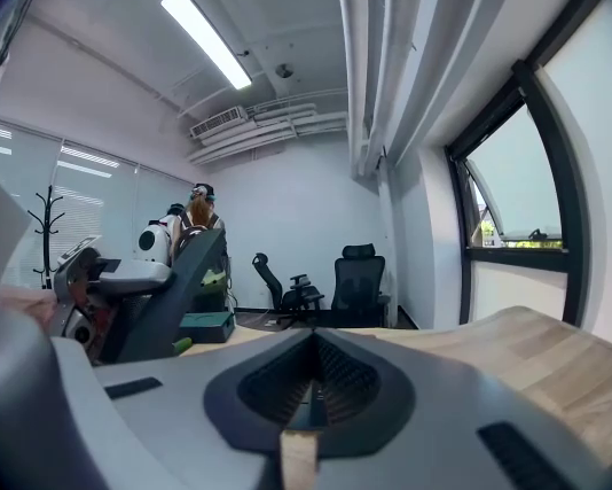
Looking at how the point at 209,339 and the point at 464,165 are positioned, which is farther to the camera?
the point at 464,165

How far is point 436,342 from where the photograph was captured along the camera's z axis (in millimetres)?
375

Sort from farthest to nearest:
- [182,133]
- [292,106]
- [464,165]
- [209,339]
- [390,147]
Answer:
[182,133]
[292,106]
[390,147]
[464,165]
[209,339]

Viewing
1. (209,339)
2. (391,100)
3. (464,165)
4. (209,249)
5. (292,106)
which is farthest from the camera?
(292,106)

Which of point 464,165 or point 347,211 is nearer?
point 464,165

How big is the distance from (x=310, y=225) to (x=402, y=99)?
5.872ft

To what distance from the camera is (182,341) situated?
46.7 cm

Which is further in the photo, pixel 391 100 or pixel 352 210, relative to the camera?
pixel 352 210

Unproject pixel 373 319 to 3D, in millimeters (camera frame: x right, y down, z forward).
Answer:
(534, 599, 1268)

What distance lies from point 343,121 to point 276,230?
5.859 feet

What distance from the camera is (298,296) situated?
194.5 cm

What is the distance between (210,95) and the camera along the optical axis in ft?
5.185

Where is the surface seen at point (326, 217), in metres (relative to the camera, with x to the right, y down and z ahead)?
(0.274, -0.379, 2.346)

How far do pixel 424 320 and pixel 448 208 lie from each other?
98.2 cm

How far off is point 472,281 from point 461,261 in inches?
7.30

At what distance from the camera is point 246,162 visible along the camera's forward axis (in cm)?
267.1

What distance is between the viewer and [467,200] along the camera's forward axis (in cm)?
98.0

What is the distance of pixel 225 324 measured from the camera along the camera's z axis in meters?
0.551

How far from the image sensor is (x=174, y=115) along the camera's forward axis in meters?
2.059

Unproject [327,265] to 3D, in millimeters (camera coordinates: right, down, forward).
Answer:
(288, 282, 2336)

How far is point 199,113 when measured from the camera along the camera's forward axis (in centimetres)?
217.6

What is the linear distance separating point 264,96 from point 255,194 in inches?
58.92

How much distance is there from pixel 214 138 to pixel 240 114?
590 millimetres
